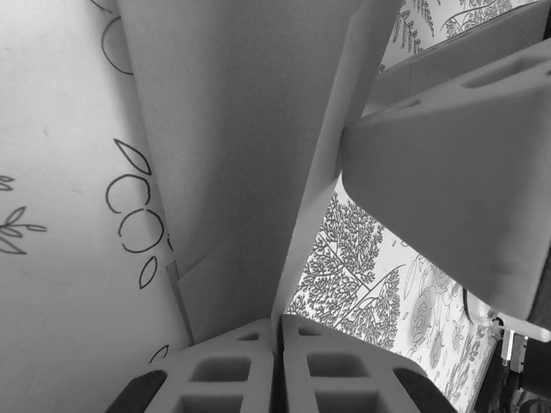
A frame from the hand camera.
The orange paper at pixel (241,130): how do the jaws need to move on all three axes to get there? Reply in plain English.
The arm brings its fingertips to the orange paper at pixel (241,130) by translating the gripper 0.9 cm left, 5.4 cm up and 0.8 cm forward.
